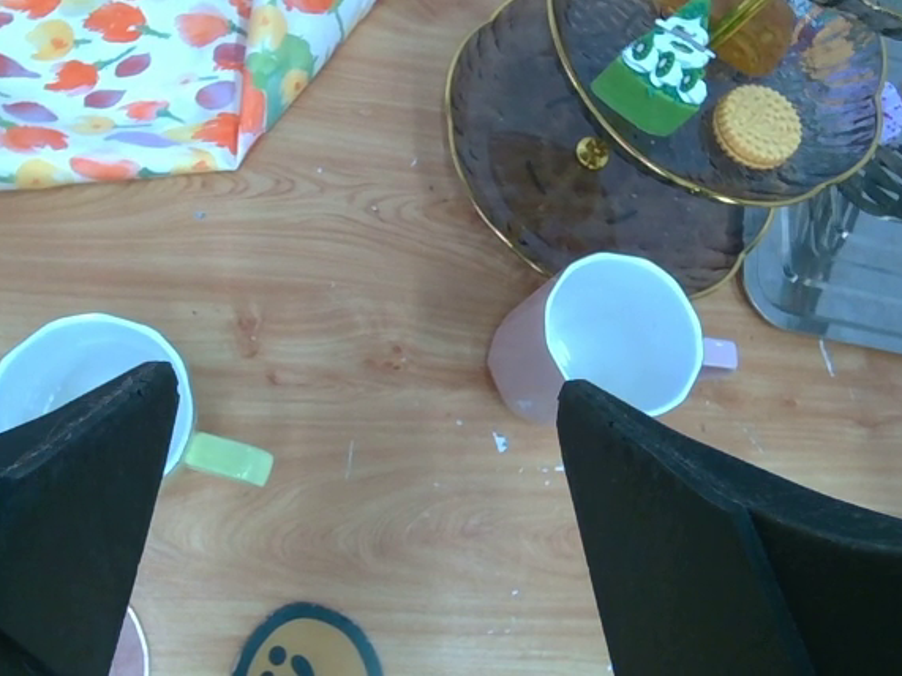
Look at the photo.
If the robot picked up the yellow-green mug and carried it over to the green cake, would it move up or down in the image?
up
What lateral direction should the gripper take to retreat from the green cake?
left
in the image, relative to the green cake, is the yellow-green mug left or right?
left
